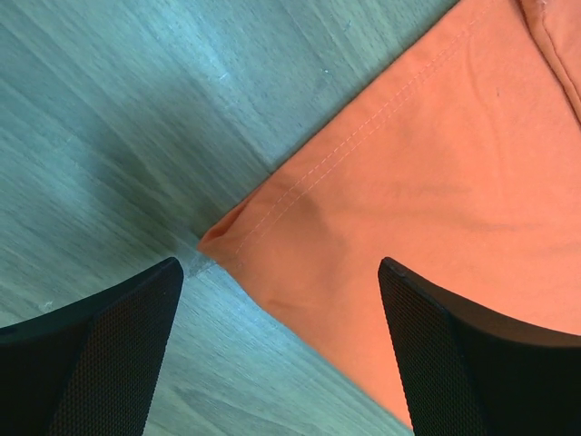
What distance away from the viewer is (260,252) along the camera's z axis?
170 mm

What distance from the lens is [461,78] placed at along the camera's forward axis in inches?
6.90

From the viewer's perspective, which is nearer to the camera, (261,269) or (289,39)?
(289,39)

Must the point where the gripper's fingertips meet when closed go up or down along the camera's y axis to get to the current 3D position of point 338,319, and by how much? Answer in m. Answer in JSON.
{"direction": "down", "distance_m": 0.035}

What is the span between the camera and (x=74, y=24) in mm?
123

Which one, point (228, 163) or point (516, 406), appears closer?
point (516, 406)

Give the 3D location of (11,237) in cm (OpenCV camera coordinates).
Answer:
(-11.0, 0.6, 13.7)

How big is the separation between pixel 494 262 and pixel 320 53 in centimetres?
16.6

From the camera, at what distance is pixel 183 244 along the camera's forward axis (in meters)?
0.16

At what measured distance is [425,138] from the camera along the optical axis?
0.18 meters

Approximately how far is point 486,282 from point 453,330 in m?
0.17

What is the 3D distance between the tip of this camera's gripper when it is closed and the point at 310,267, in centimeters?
3.6

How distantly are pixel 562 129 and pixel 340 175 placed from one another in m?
0.14

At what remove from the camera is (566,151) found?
0.694ft

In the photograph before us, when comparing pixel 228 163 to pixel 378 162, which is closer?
pixel 228 163

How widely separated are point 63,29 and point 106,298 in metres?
0.10

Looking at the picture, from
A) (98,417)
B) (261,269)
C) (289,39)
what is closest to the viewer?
(98,417)

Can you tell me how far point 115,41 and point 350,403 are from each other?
0.23 meters

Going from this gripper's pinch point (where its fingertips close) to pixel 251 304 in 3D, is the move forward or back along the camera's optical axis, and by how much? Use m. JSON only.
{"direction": "forward", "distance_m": 0.029}

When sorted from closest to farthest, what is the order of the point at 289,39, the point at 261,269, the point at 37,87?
the point at 37,87 < the point at 289,39 < the point at 261,269

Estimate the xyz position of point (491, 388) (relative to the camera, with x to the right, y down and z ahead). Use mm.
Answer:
(37, 31, 66)

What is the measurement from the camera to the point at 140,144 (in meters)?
0.14

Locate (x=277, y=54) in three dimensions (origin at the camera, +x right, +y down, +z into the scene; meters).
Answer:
(-0.006, -0.069, 0.146)

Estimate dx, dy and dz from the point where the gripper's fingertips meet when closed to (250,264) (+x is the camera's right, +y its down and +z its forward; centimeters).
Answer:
(-1.4, 0.1, 2.1)

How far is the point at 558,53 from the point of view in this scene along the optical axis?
0.614ft

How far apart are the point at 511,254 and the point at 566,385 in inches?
7.89

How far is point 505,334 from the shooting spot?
0.231ft
